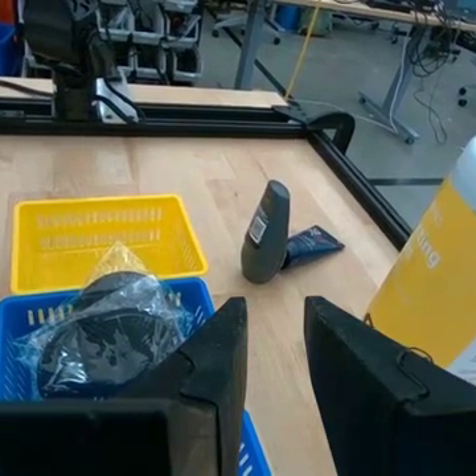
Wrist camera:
Relative to the point where the closed fingertips meet, find the position of the dark bottle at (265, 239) along the camera axes x right, y down, z forward. Give the answer in millimeters.
=> (20, -20, 291)
